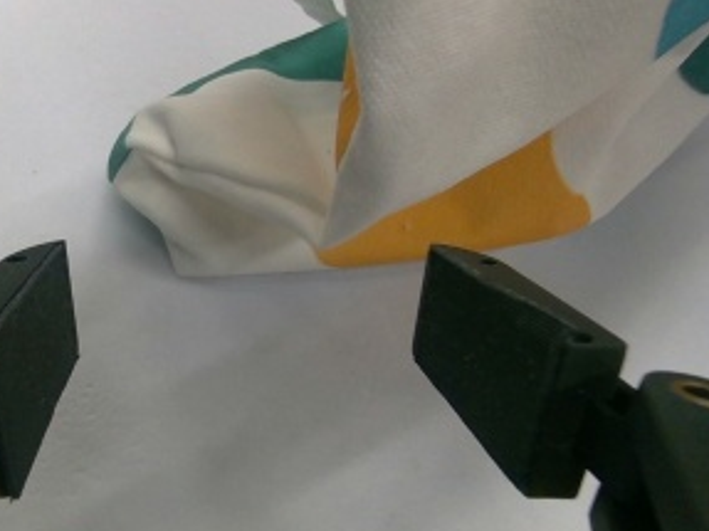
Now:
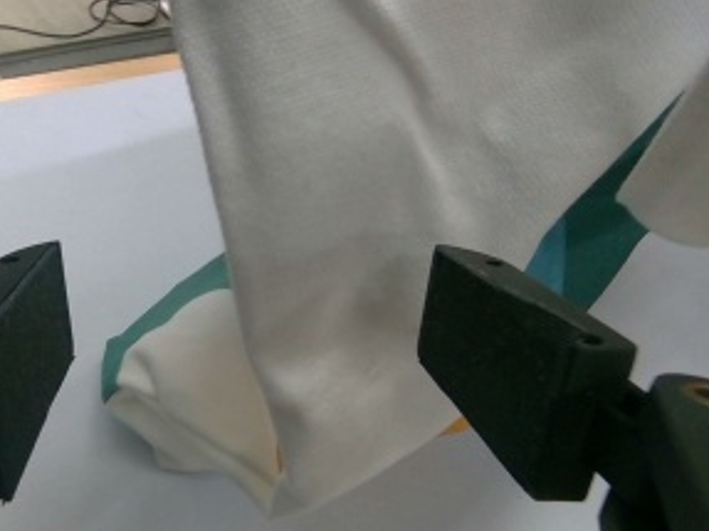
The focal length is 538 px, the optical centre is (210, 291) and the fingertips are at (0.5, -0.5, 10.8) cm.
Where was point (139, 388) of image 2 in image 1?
[154, 150]
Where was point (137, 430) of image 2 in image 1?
[149, 216]
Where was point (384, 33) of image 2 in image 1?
out of view
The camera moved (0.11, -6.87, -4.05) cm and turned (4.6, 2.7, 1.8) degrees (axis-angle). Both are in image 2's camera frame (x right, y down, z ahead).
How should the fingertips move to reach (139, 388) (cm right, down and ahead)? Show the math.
Same point in image 1: (154, 150)
Lens distortion: small
Without the rotation = (154, 150) rotated by (-4.6, -2.7, -1.8) degrees = (126, 197)
Shift in y = 197 - 388 = -191 px
Pixels from centre = 197 - 291 = -94 px
Depth = (focal length * move down - pixels from centre * move ahead) / shift = (538 * (-6.87) - (-94) * (-4.05)) / (-191) = (-3696.06 - 380.7) / (-191) = -4076.76 / (-191) = 21.3 cm
Right of the camera = (x - centre x) * depth / focal length = (139 - 210) * 21.3 / 538 = -2.8 cm
Down from the camera = (y - centre y) * depth / focal length = (388 - 291) * 21.3 / 538 = 3.8 cm
Offset = (right, down, depth) - fingertips = (-2.8, 3.8, 21.3) - (0.5, -0.5, 10.8) = (-3.3, 4.3, 10.5) cm
Would the fingertips close on that exact spot? no
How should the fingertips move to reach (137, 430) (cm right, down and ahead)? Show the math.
Same point in image 1: (149, 216)
Lens distortion: small
Without the rotation = (149, 216) rotated by (-4.6, -2.7, -1.8) degrees = (122, 262)
Shift in y = 262 - 430 = -168 px
Pixels from centre = 262 - 291 = -29 px
Depth = (focal length * move down - pixels from centre * move ahead) / shift = (538 * (-6.87) - (-29) * (-4.05)) / (-168) = (-3696.06 - 117.45) / (-168) = -3813.51 / (-168) = 22.7 cm
Right of the camera = (x - centre x) * depth / focal length = (137 - 210) * 22.7 / 538 = -3.1 cm
Down from the camera = (y - centre y) * depth / focal length = (430 - 291) * 22.7 / 538 = 5.9 cm
Offset = (right, down, depth) - fingertips = (-3.1, 5.9, 22.7) - (0.5, -0.5, 10.8) = (-3.6, 6.4, 11.9) cm
Would the fingertips close on that exact spot? no
